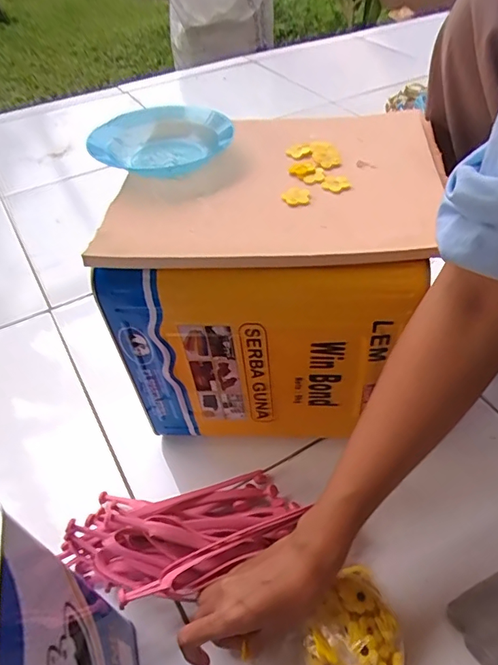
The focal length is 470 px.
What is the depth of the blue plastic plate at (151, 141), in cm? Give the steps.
Edges: (86, 141), (231, 141)
Real size ≈ 13.5 cm
Size in pixels = 231 - 86 = 145 px
Depth = focal length × real size / size in pixels = 470 × 13.5 / 145 = 43.8 cm
